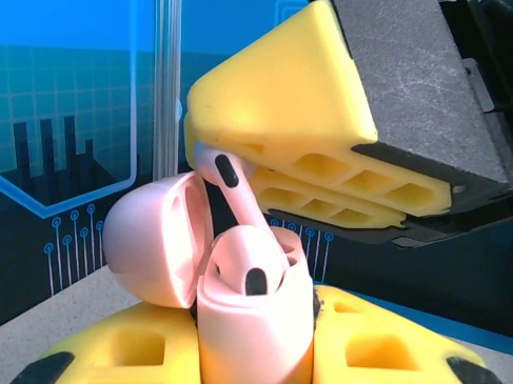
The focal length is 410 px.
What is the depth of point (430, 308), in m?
0.711
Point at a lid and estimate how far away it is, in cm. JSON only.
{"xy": [153, 240], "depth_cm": 6.8}
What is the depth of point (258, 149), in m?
0.088
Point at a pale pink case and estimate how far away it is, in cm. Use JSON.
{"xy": [251, 329], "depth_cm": 6.2}
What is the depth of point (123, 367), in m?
0.061
